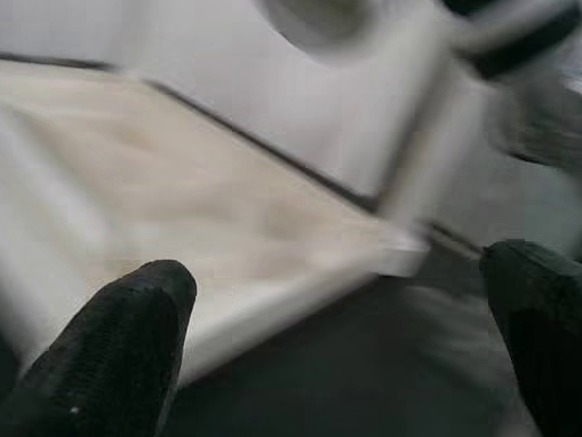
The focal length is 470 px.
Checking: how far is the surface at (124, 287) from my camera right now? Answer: roughly 8.1 centimetres
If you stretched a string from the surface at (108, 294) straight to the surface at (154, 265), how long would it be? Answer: roughly 1.7 centimetres
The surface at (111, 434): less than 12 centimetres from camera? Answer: yep
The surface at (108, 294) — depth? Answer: roughly 7.8 centimetres
